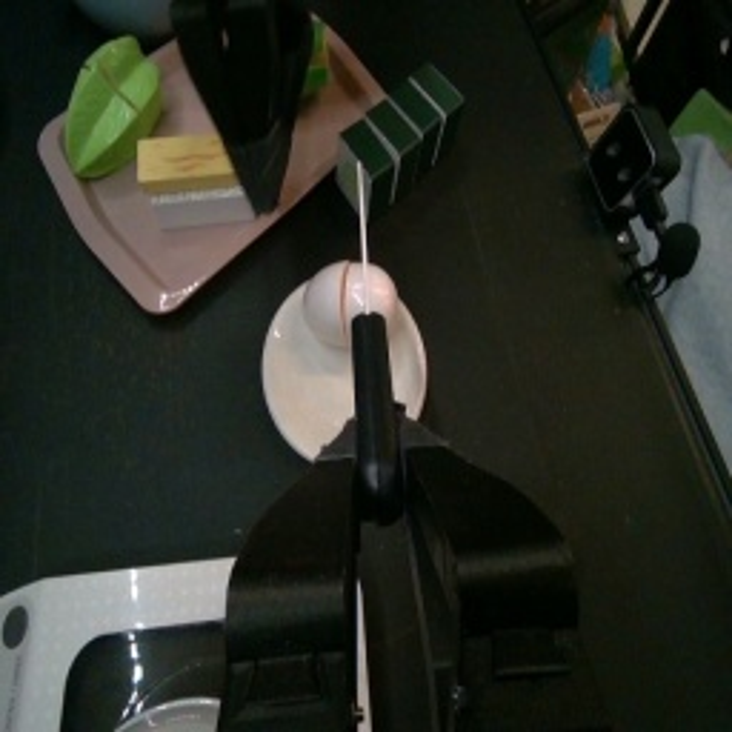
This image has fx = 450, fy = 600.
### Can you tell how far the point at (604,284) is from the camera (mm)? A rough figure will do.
302 mm

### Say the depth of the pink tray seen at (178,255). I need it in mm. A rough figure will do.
278 mm

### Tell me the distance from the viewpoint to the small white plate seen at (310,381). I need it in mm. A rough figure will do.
255 mm

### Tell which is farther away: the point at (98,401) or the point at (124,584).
The point at (98,401)

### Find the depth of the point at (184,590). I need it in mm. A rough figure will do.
192 mm

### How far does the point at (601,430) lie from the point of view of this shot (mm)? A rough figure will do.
272 mm

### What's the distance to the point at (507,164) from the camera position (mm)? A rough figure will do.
325 mm

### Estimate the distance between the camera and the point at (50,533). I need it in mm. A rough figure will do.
228 mm

